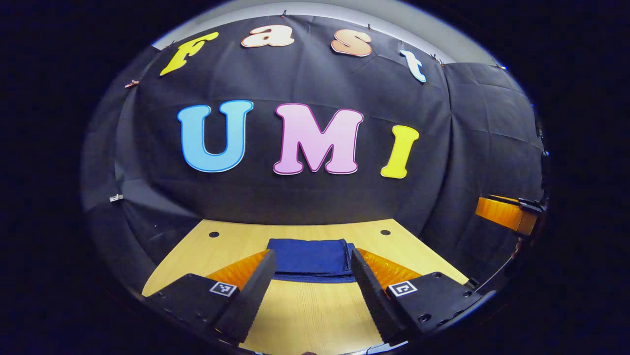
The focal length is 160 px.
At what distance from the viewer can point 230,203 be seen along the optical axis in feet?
1.808

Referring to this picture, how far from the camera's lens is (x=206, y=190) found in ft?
1.670

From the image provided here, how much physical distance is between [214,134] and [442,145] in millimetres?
975

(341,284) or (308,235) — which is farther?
(308,235)

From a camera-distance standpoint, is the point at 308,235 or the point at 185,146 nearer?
the point at 185,146

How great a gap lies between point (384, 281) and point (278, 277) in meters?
0.380

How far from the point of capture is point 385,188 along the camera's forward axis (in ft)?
2.013

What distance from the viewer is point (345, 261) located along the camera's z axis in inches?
16.10

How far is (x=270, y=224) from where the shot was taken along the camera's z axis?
62.2cm

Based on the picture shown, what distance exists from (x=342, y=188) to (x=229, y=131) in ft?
1.487

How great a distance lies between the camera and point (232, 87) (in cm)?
35.9

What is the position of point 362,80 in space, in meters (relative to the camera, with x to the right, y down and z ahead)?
(0.168, -0.389, 0.417)

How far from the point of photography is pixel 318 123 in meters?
0.457

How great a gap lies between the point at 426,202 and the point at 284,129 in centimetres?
82.1

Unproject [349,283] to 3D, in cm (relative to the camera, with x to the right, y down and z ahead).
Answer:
(9.7, 31.9, 33.8)

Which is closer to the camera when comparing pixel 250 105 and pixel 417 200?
pixel 250 105

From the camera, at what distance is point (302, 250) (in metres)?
0.469

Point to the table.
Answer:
[315,315]
